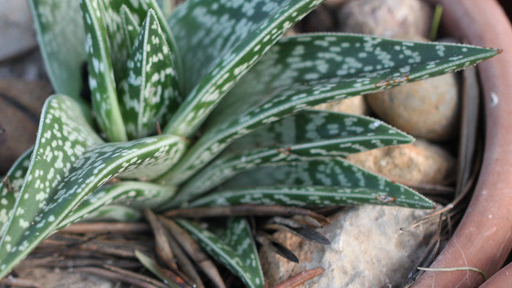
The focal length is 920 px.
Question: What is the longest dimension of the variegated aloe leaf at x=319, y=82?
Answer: Approx. 13.5 cm

